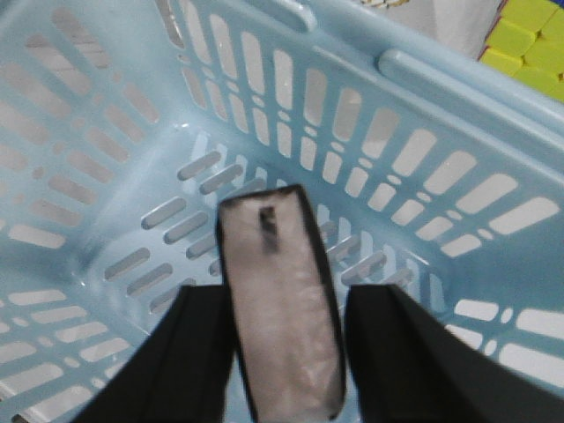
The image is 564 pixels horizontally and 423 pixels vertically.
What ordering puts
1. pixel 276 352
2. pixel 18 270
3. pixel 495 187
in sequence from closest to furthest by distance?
pixel 276 352 < pixel 495 187 < pixel 18 270

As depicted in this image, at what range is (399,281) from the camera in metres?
0.323

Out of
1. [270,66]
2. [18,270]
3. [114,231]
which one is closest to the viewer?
[270,66]

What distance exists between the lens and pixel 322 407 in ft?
0.308

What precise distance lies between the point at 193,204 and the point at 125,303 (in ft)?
0.293

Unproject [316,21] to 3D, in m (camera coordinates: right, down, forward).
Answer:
(0.016, -0.076, 0.184)

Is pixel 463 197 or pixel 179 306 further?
pixel 463 197

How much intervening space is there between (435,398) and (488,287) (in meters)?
0.209

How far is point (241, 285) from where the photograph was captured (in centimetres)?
10.2

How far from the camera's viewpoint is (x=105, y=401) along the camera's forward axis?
0.244ft

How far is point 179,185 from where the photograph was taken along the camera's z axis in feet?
1.144

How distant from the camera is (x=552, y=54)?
30.8 centimetres

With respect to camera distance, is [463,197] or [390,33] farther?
[463,197]

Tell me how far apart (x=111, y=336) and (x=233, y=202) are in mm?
234

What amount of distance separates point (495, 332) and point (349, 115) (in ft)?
0.454

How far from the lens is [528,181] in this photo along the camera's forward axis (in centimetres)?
18.1

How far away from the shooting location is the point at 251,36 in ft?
0.691

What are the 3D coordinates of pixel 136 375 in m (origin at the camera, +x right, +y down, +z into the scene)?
(-0.026, 0.032, 0.081)

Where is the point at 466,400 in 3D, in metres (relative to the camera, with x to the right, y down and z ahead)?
(0.030, 0.032, 0.070)

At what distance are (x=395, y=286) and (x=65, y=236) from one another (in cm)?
27.5

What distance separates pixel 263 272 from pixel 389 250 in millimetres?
243

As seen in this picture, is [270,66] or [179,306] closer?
[179,306]

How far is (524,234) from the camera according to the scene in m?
0.214
